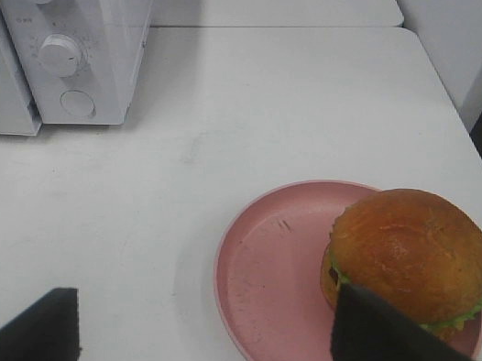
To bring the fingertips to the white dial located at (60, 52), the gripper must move 130 millimetres left, 47 millimetres up and 357 millimetres forward.
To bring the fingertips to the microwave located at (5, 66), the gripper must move 195 millimetres left, 32 millimetres up and 388 millimetres forward.
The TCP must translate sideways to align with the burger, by 127 millimetres right.
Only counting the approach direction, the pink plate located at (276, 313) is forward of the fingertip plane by 217 millimetres.
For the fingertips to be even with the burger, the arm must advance 155 millimetres.
